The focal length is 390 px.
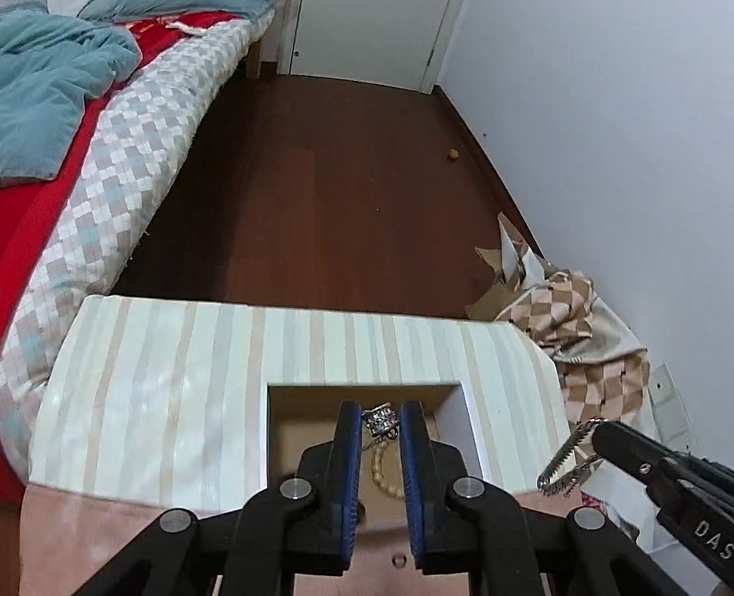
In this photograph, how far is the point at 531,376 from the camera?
17.04 inches

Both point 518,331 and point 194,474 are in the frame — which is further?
point 518,331

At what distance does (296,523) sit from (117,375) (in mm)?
360

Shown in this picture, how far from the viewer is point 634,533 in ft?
1.78

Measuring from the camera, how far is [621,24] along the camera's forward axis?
29.22 inches

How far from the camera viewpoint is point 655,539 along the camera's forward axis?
1.937 ft

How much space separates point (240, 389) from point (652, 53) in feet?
3.84

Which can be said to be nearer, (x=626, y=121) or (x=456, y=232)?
(x=626, y=121)

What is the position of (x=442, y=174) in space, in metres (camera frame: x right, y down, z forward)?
(0.312, -0.517, 1.553)

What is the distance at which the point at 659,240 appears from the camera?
2.432 ft

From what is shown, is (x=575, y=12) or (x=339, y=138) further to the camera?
(x=339, y=138)

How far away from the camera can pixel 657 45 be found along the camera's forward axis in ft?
2.10

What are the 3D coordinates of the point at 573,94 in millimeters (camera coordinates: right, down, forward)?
(658, -663, 1011)

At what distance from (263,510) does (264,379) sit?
32.0 centimetres

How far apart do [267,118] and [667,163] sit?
1.52 metres

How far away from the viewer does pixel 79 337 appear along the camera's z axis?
1.134 feet

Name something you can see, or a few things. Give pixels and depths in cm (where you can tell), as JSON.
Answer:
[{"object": "silver bracelet", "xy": [380, 421]}, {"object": "silver chain", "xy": [564, 461]}, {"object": "striped box", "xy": [151, 388], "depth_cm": 33.7}, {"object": "pink table", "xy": [75, 547]}, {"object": "pearl strand", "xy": [379, 474]}]

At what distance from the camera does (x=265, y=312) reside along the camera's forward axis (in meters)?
0.42
